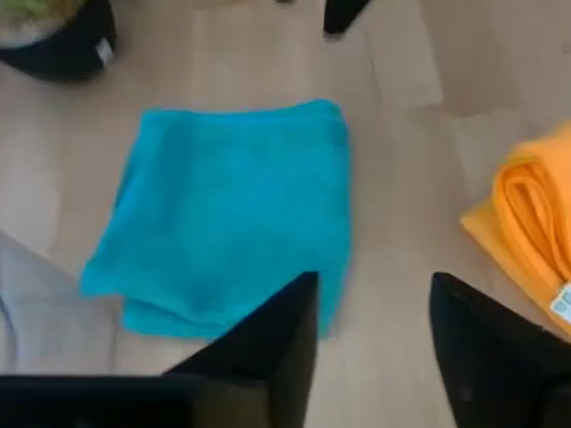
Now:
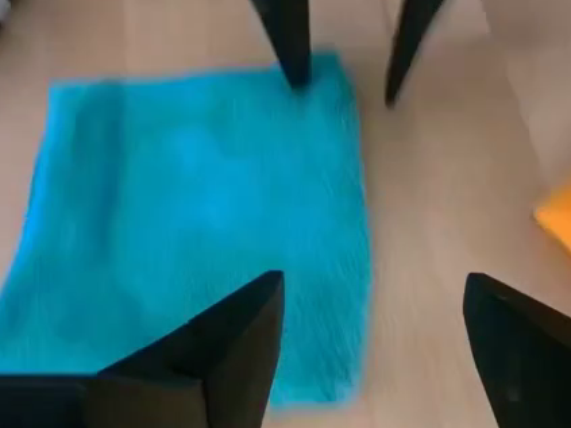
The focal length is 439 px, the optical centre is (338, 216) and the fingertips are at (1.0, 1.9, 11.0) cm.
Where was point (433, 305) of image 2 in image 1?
[391, 277]
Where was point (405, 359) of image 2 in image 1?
[368, 311]
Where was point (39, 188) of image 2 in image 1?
[134, 181]
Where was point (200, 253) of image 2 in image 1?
[237, 233]
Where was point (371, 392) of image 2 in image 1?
[343, 333]
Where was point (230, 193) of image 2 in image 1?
[261, 194]
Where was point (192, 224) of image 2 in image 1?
[233, 214]
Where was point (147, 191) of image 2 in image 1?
[205, 188]
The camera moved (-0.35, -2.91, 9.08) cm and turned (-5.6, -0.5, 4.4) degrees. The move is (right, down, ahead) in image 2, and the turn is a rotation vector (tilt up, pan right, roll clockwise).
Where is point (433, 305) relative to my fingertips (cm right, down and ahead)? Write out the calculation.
Match in image 1: (391, 277)
Lens distortion: small
Corrected for the turn = (391, 277) rotated by (5.6, 0.5, -4.4) degrees = (397, 229)
Shift in y = 229 − 305 = -76 px
Pixels from centre = 229 − 216 = 13 px
Depth = (focal length × move down − pixels from centre × move ahead) / shift = (439 × (-2.91) − 13 × 9.08) / (-76) = (-1277.49 − 118.04) / (-76) = -1395.53 / (-76) = 18.4 cm
Right of the camera = (x − centre x) × depth / focal length = (433 − 338) × 18.4 / 439 = 4.0 cm
Down from the camera = (y − centre y) × depth / focal length = (305 − 216) × 18.4 / 439 = 3.7 cm
Offset = (right, down, depth) − fingertips = (4.0, 3.7, 18.4) − (1.0, 1.9, 11.0) = (3.0, 1.8, 7.4) cm
Between the fingers? no
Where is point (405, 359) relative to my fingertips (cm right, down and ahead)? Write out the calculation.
Match in image 1: (368, 311)
Lens distortion: small
Corrected for the turn = (368, 311) rotated by (5.6, 0.5, -4.4) degrees = (377, 264)
Shift in y = 264 − 359 = -95 px
Pixels from centre = 264 − 216 = 48 px
Depth = (focal length × move down − pixels from centre × move ahead) / shift = (439 × (-2.91) − 48 × 9.08) / (-95) = (-1277.49 − 435.84) / (-95) = -1713.33 / (-95) = 18.0 cm
Right of the camera = (x − centre x) × depth / focal length = (405 − 338) × 18.0 / 439 = 2.7 cm
Down from the camera = (y − centre y) × depth / focal length = (359 − 216) × 18.0 / 439 = 5.9 cm
Offset = (right, down, depth) − fingertips = (2.7, 5.9, 18.0) − (1.0, 1.9, 11.0) = (1.7, 4.0, 7.0) cm
Between the fingers? no
